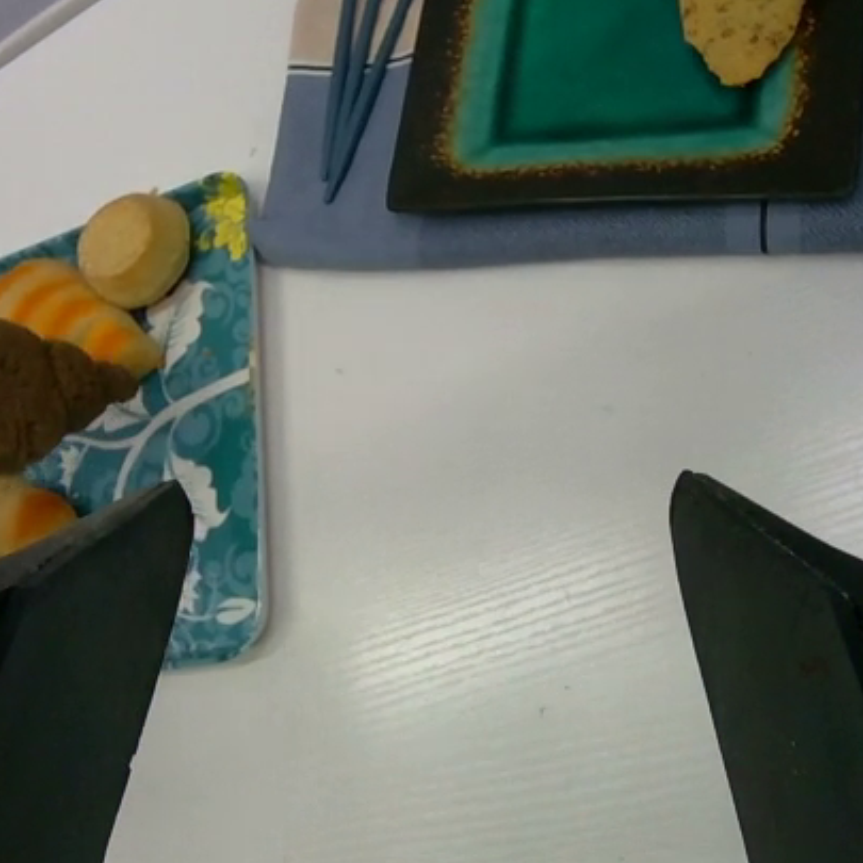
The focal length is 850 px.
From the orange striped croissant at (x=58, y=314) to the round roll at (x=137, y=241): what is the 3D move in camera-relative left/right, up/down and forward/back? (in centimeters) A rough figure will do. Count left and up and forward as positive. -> (-5, 4, -1)
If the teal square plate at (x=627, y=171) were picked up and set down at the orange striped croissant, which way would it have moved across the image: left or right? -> left
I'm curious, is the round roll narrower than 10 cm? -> Yes.
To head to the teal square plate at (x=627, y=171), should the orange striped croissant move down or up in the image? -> up
